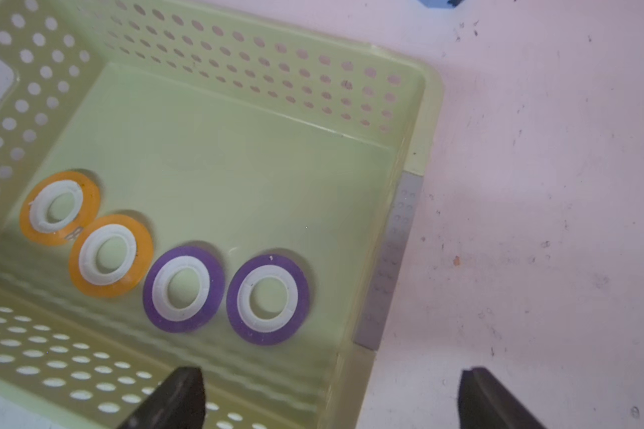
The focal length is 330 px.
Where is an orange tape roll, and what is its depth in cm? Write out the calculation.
Location: (95, 283)
Edges: (78, 236), (143, 277)
Span in the image = sqrt((143 - 78)^2 + (277 - 236)^2) = 77 px
True span ≈ 5.5 cm
Depth = focal length * true span / span in the image = 330 * 5.5 / 77 = 23.6 cm
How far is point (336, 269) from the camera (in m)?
0.237
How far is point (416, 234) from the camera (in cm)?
24.9
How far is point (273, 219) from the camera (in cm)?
25.0
